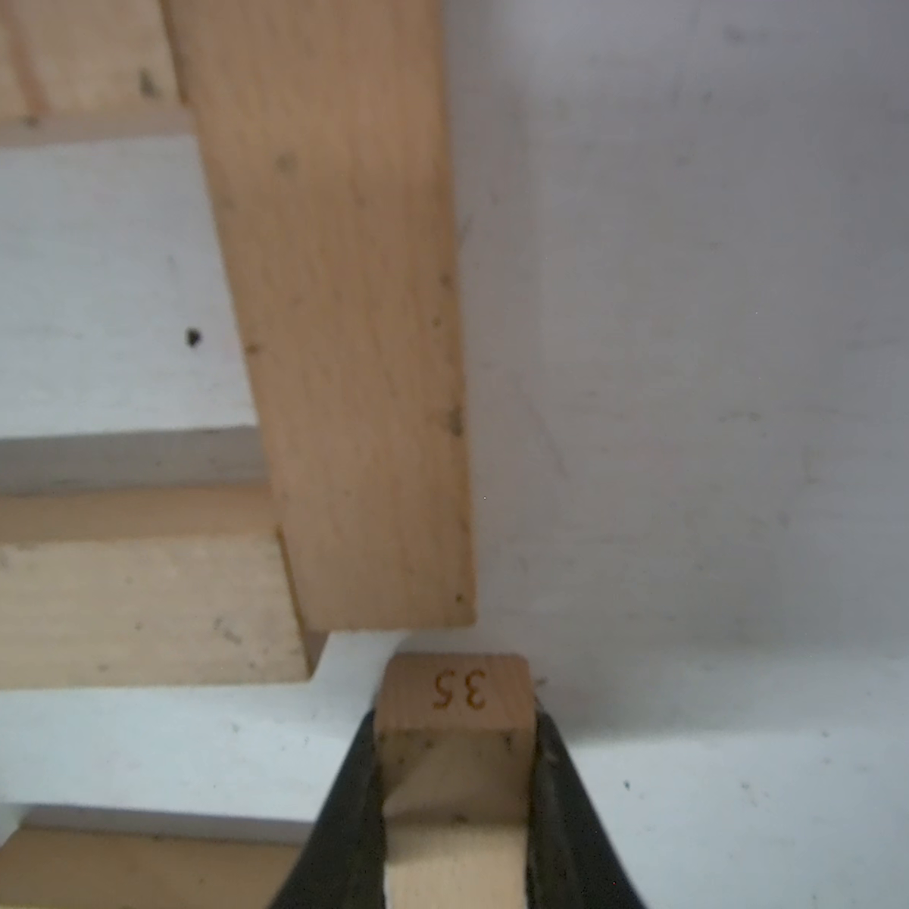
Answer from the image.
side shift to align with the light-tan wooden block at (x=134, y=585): left: 1.6 inches
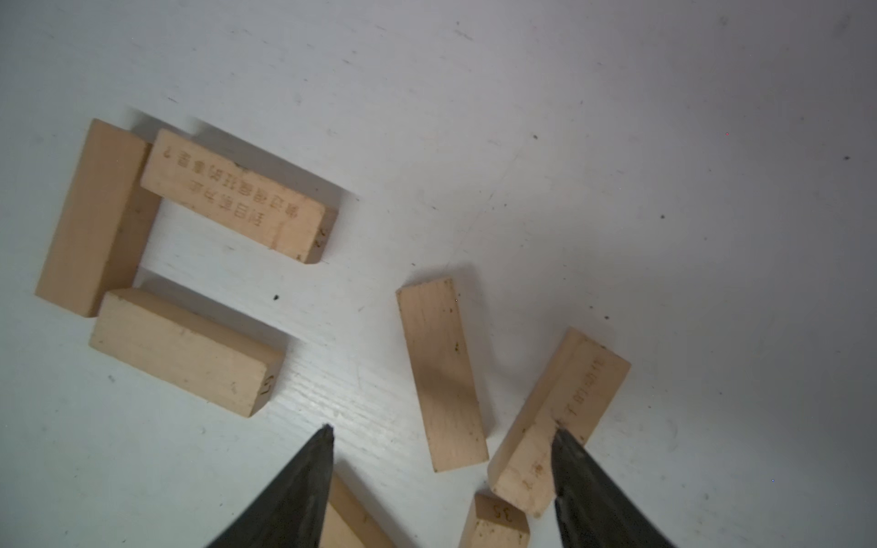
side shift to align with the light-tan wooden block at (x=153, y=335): left: 4.7 inches
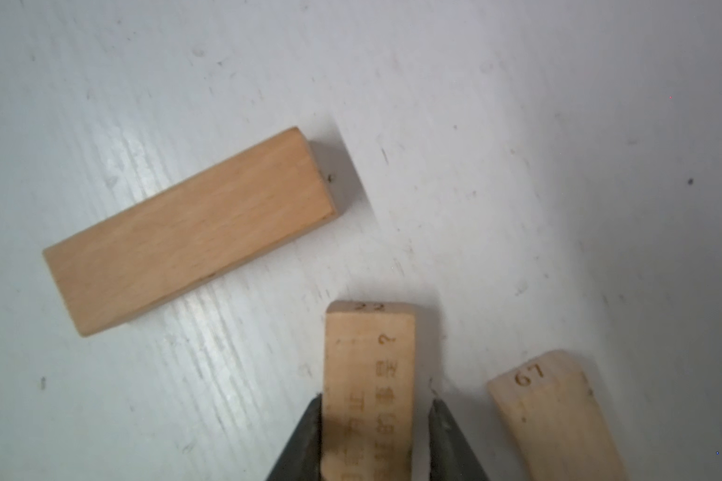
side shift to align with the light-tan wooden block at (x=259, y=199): left: 1.2 inches
